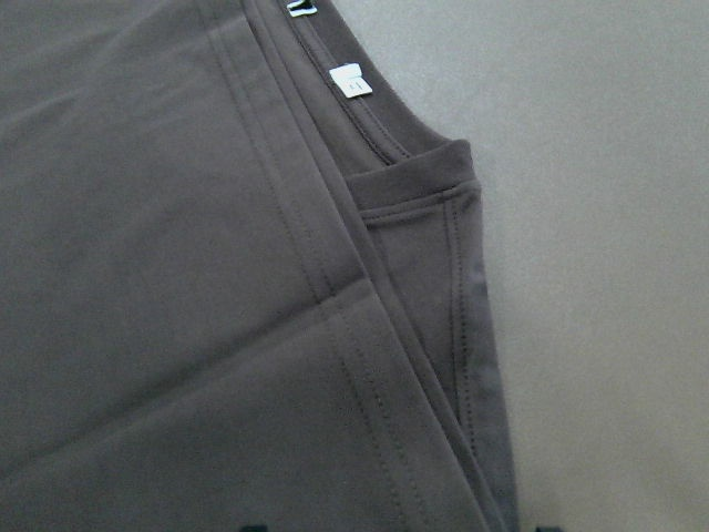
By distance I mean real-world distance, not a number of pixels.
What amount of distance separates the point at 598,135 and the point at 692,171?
36mm

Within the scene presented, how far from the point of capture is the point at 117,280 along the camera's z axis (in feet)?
0.642

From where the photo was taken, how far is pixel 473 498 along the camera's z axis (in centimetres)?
15.4

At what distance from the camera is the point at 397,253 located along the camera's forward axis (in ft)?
0.624

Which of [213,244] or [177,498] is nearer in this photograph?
[177,498]

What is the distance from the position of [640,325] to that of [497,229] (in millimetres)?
57

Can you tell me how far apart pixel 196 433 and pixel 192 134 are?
0.412 ft

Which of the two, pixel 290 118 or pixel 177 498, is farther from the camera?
pixel 290 118

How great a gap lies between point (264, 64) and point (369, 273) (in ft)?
0.379

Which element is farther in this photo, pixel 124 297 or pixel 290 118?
pixel 290 118

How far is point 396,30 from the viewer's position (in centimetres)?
23.8

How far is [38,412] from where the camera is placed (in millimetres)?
177

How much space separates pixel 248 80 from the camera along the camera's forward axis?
9.14 inches

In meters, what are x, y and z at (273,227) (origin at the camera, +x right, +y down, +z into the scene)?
(-0.032, -0.014, 0.199)

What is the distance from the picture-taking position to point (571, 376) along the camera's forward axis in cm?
16.6

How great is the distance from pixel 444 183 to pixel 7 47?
0.233 meters

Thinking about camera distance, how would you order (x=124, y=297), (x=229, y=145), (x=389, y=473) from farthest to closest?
(x=229, y=145) → (x=124, y=297) → (x=389, y=473)

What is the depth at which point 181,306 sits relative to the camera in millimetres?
189

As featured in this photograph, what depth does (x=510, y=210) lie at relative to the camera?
0.635ft

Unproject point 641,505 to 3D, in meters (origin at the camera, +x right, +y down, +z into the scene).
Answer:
(0.083, 0.071, 0.149)

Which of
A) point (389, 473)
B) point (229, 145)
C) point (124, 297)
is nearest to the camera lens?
point (389, 473)

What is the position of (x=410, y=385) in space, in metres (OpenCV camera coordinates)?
(0.018, 0.040, 0.169)

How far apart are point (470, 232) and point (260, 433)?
102mm
